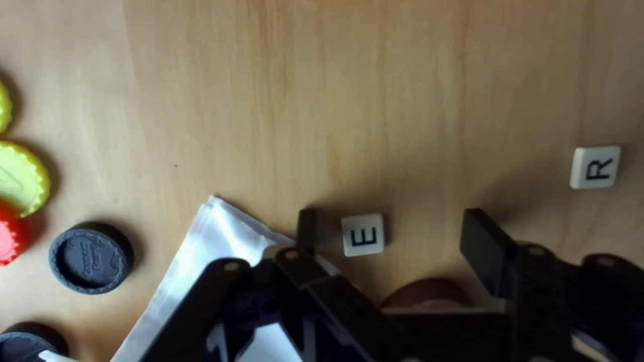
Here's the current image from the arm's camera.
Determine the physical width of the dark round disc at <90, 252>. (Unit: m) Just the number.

0.033

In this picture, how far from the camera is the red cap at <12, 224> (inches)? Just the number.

5.9

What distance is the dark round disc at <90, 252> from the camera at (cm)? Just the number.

15.8

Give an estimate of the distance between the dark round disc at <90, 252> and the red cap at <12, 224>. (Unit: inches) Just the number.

1.2

